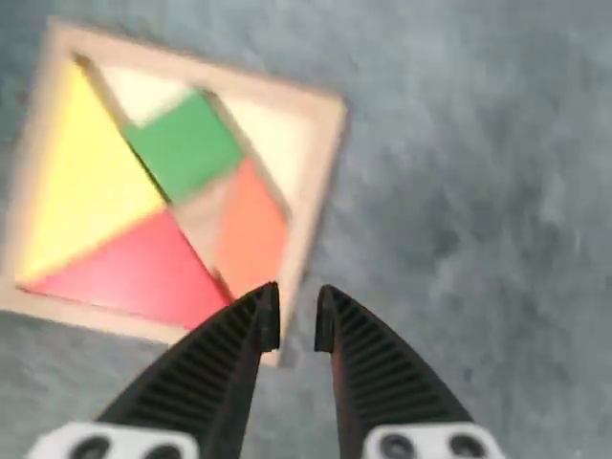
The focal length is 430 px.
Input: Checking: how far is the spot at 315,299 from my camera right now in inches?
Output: roughly 7.6 inches
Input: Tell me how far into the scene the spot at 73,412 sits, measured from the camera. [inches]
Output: roughly 7.5 inches
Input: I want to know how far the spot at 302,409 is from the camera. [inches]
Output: roughly 7.8 inches
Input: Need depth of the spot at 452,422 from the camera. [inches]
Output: roughly 3.1 inches
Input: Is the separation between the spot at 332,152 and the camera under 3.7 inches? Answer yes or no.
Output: no
